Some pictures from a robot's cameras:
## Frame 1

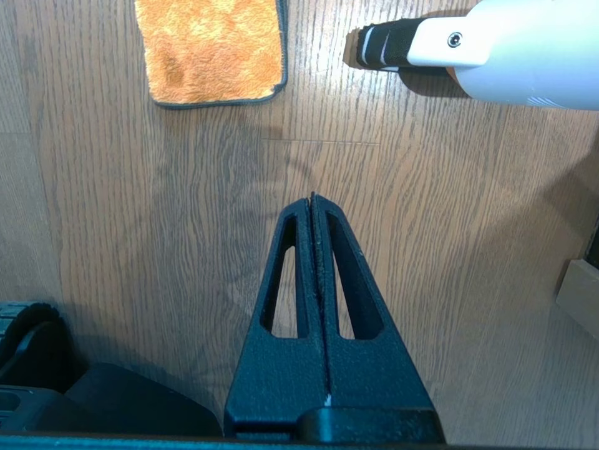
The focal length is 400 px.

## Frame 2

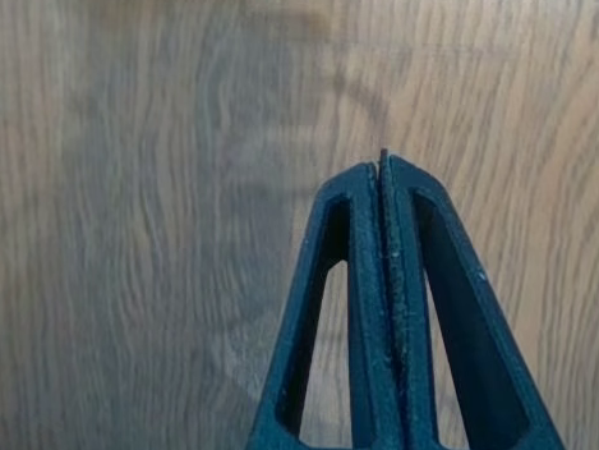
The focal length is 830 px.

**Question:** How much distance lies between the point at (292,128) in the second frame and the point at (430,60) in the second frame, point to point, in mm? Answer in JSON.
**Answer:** {"answer_mm": 82}

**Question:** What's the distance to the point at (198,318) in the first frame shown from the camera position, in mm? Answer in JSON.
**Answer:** {"answer_mm": 503}

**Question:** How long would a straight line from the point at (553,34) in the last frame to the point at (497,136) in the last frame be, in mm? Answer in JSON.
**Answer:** {"answer_mm": 60}

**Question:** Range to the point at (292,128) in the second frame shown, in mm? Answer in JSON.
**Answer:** {"answer_mm": 443}

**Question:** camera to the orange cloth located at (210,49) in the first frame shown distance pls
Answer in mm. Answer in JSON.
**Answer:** {"answer_mm": 388}

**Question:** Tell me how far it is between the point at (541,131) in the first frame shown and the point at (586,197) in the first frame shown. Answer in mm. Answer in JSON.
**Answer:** {"answer_mm": 104}

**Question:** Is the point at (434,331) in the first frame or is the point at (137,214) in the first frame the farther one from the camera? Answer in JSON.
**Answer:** {"answer": "point at (434,331) in the first frame"}

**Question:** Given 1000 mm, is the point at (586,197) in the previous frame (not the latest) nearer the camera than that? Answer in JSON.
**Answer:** {"answer": true}

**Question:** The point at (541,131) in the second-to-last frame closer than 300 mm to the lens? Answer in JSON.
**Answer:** {"answer": false}

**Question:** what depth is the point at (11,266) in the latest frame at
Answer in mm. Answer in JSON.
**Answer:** {"answer_mm": 482}

